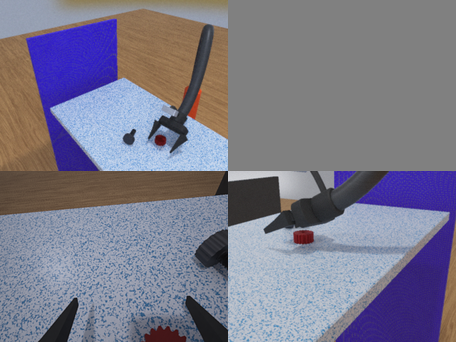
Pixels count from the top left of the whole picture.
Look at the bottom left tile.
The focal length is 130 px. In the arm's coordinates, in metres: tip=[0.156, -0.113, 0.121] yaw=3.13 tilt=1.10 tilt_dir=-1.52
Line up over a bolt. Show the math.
Bolt: pixel (222, 252)
Spot straight below the gripper: (133, 309)
Offset right in the image ≈ 0.106 m
Offset up in the image ≈ 0.047 m
Image right, in the arm's axes = (cos(yaw), sin(yaw)) = (cos(3.13), sin(3.13)) = (-1.000, 0.012)
Image up, in the arm's axes = (-sin(yaw), cos(yaw)) = (-0.012, -1.000)
Move = offset right × image right + offset up × image up = 0.106 × (-1.000, 0.012) + 0.047 × (-0.012, -1.000) = (-0.107, -0.046) m
Target = tip + move = (0.156, -0.113) + (-0.107, -0.046) = (0.049, -0.159) m
Length of the move = √((-0.107)² + (-0.046)²) = 0.116 m
Lined up already (within 0.02 m)? 0.116 ≥ 0.02, so no
